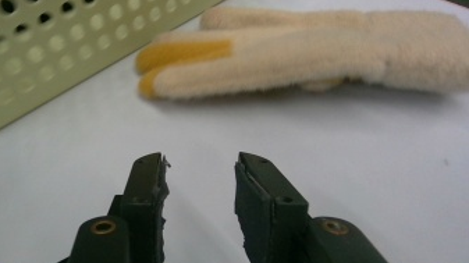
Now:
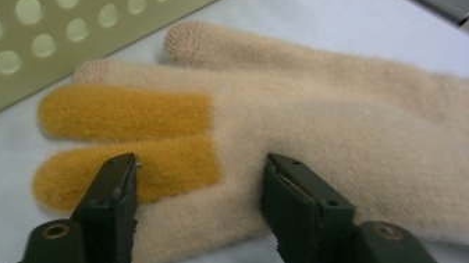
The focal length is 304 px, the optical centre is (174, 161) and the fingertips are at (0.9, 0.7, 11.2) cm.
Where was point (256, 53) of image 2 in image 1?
[256, 18]
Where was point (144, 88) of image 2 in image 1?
[193, 41]
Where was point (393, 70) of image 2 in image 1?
[341, 14]
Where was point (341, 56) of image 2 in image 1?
[309, 13]
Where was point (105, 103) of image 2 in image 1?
[172, 49]
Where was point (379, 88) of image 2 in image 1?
[333, 25]
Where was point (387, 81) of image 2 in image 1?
[338, 21]
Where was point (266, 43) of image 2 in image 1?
[261, 12]
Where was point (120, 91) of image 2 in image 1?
[179, 43]
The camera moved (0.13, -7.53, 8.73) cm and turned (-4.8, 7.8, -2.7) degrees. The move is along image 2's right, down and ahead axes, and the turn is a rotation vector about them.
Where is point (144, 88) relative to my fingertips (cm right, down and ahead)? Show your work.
In image 1: (193, 41)
Lens distortion: small
Corrected for the turn = (193, 41) rotated by (4.8, -7.8, 2.7) degrees = (158, 11)
Shift in y = 11 - 88 = -77 px
Pixels from centre = 11 - 161 = -150 px
Depth = (focal length * move down - pixels from centre * move ahead) / shift = (304 * (-7.53) - (-150) * 8.73) / (-77) = (-2289.12 - (-1309.5)) / (-77) = -979.62 / (-77) = 12.7 cm
Right of the camera = (x - centre x) * depth / focal length = (144 - 174) * 12.7 / 304 = -1.3 cm
Down from the camera = (y - centre y) * depth / focal length = (88 - 161) * 12.7 / 304 = -3.0 cm
Offset = (right, down, depth) - fingertips = (-1.3, -3.0, 12.7) - (0.9, 0.7, 11.2) = (-2.2, -3.7, 1.5) cm
If I closed now, would that point be between the fingertips? no
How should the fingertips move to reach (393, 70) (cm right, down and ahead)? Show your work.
In image 1: (341, 14)
Lens distortion: small
Corrected for the turn = (341, 14) rotated by (4.8, -7.8, 2.7) degrees = (303, -1)
Shift in x = 303 - 393 = -90 px
Pixels from centre = 303 - 174 = 129 px
Depth = (focal length * move right - pixels from centre * move ahead) / shift = (304 * 0.13 - 129 * 8.73) / (-90) = (39.52 - 1126.17) / (-90) = -1086.65 / (-90) = 12.1 cm
Right of the camera = (x - centre x) * depth / focal length = (393 - 174) * 12.1 / 304 = 8.7 cm
Down from the camera = (y - centre y) * depth / focal length = (70 - 161) * 12.1 / 304 = -3.6 cm
Offset = (right, down, depth) - fingertips = (8.7, -3.6, 12.1) - (0.9, 0.7, 11.2) = (7.8, -4.3, 0.9) cm
If I closed now, would that point be between the fingertips? no
